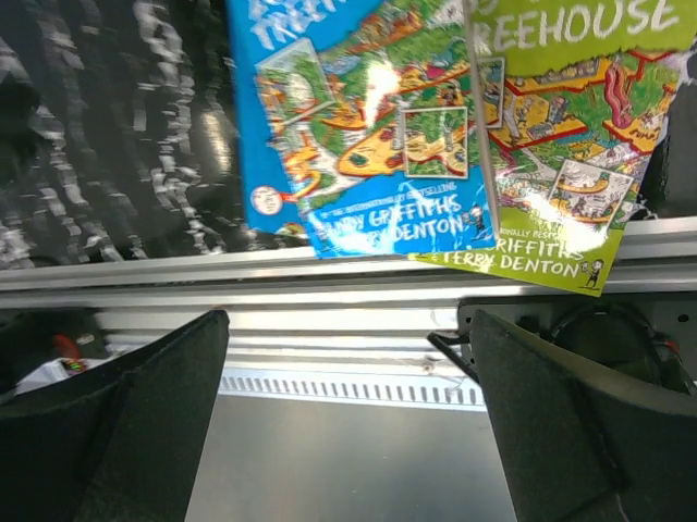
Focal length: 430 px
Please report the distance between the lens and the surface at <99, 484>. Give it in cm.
7.5cm
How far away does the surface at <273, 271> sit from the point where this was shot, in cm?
38.6cm
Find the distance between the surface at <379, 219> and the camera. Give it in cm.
27.4cm
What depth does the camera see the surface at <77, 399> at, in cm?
7.4cm
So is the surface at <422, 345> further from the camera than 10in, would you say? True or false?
true
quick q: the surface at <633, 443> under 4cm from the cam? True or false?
false
